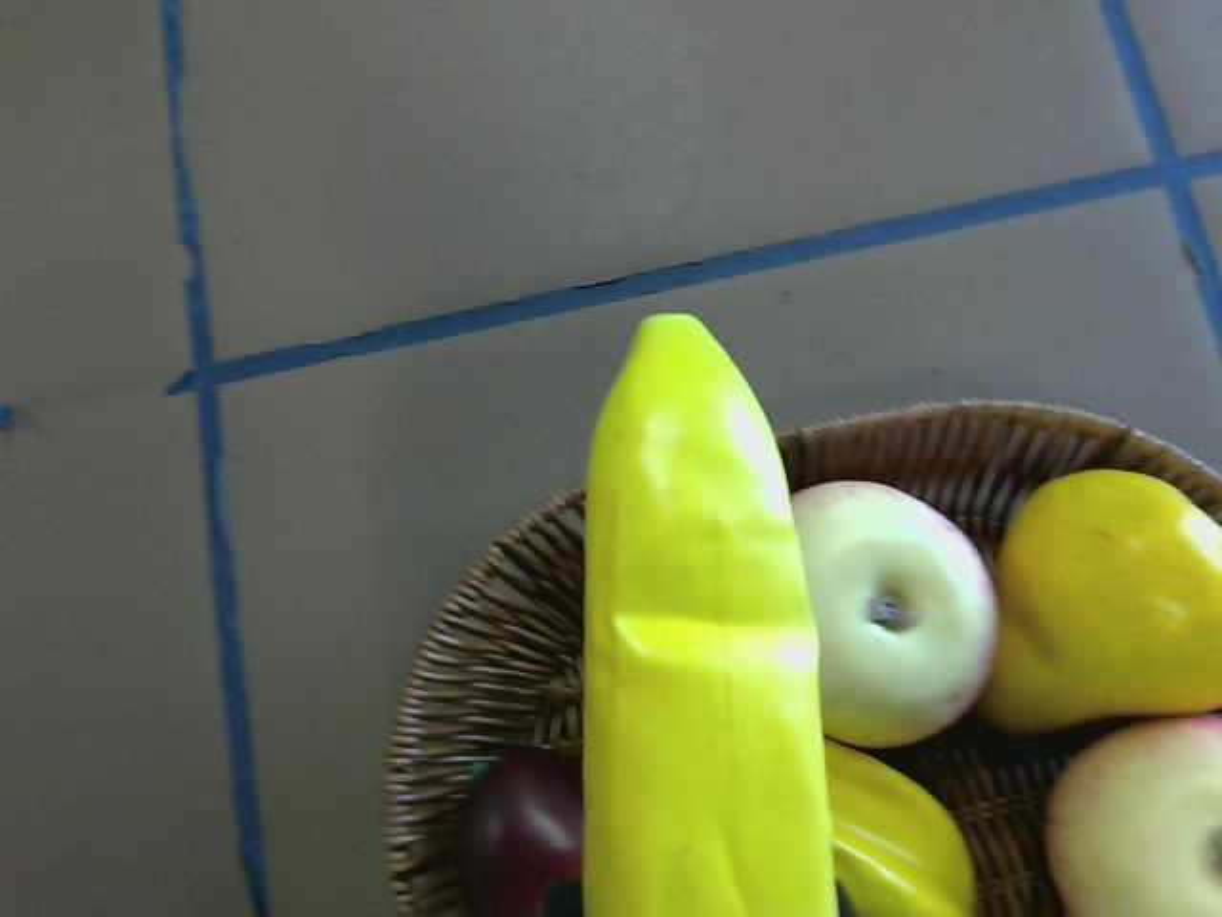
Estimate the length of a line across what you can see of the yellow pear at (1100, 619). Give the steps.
True size ≈ 7.4 cm
Endpoints: (1100, 470), (1100, 719)
Size in pixels = 719 - 470 = 249 px
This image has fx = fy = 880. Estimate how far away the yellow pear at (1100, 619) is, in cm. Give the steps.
Depth = focal length · true size / size in pixels = 880 · 7.4 / 249 = 26.2 cm
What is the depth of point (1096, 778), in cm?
25.5
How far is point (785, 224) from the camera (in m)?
0.361
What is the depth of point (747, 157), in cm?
36.8
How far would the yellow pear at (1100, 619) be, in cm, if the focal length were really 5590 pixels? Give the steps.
Depth = focal length · true size / size in pixels = 5590 · 7.4 / 249 = 166.1 cm
